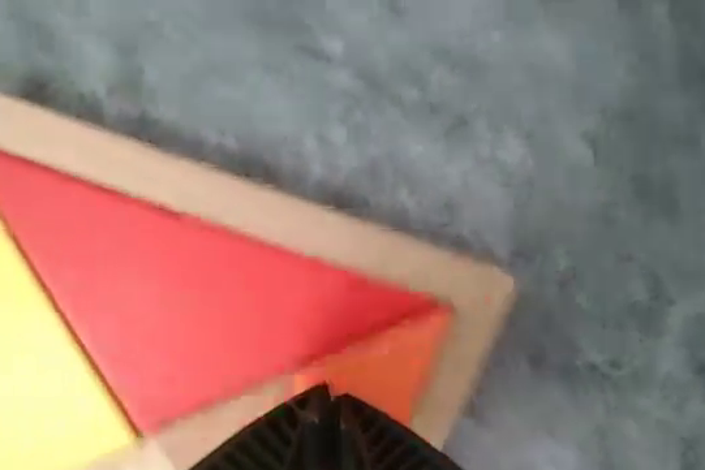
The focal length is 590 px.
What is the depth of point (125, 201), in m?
0.117
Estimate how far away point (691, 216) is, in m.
0.126
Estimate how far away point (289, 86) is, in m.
0.121
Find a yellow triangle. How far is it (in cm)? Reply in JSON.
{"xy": [33, 413], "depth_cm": 12.9}
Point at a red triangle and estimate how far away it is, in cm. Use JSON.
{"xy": [189, 311], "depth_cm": 12.2}
